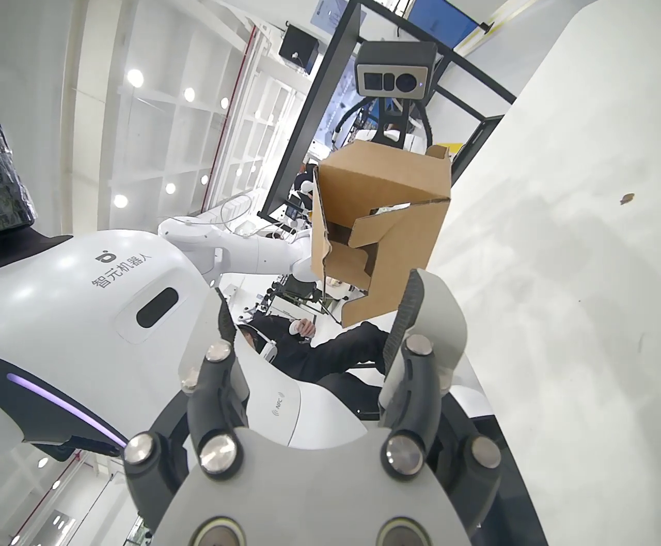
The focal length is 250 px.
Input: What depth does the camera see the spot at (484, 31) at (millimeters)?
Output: Roughly 2568 millimeters.
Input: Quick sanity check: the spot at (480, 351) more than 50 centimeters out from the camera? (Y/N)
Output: N.
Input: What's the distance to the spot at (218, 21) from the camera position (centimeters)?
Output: Roughly 350 centimeters.
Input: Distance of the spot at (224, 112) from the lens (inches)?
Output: Roughly 186 inches.
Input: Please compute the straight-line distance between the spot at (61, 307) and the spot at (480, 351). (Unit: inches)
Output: Roughly 18 inches.
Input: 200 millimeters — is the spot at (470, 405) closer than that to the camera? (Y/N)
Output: N.
